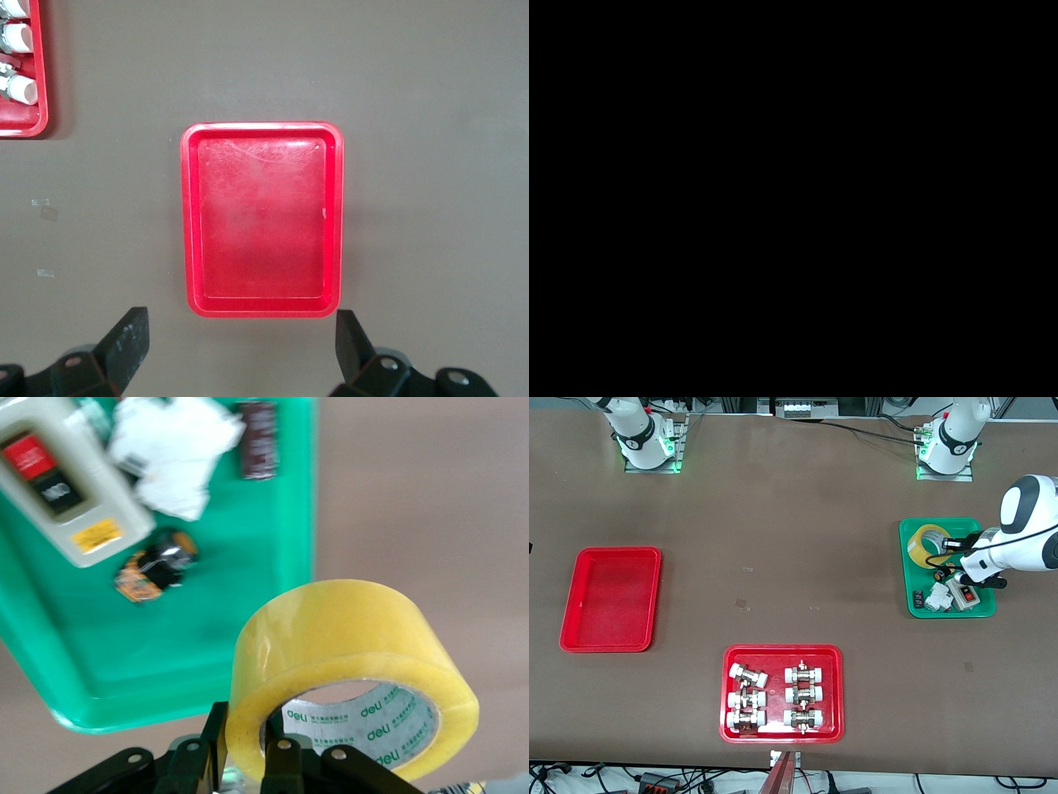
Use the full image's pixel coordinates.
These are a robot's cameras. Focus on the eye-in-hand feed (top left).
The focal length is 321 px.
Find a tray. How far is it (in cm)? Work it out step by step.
Position in the image: (261, 219)
Edges: (261, 122), (261, 317)
Apparent span = 317 − 122 = 195 px
True span ≈ 33.0 cm
Distance from the camera = focal length × true span ÷ apparent span = 321 × 33.0 ÷ 195 = 54.3 cm
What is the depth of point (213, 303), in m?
0.569
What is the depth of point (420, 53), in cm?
52.0
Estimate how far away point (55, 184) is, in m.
0.563
